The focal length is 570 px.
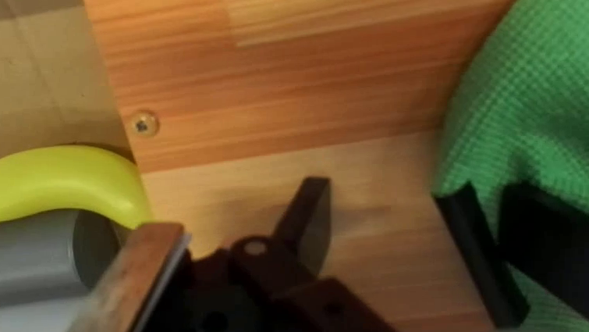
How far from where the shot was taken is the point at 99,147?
278 mm

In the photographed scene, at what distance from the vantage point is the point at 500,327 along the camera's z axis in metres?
0.164

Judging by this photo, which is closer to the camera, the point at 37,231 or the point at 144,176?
the point at 144,176

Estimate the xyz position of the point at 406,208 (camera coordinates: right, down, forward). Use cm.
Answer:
(3.3, 1.2, 16.5)

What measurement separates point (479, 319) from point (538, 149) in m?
0.060

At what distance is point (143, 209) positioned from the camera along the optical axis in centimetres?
27.6

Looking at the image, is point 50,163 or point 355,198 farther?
point 50,163

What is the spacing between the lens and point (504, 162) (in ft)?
0.497

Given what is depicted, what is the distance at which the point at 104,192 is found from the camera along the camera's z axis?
0.272 metres

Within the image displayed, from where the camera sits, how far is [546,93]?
0.139 metres

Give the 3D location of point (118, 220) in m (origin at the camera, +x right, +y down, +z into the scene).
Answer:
(-0.083, 0.026, 0.279)

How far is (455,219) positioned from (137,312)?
0.294ft

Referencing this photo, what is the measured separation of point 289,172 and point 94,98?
0.137 meters

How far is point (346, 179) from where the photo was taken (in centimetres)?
16.3

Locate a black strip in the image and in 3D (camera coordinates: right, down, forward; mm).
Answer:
[483,256], at (52, 25, 156)

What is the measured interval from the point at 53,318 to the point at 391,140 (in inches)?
7.52

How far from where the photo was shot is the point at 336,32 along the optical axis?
147 mm

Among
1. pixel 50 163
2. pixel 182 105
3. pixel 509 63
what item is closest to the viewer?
pixel 509 63
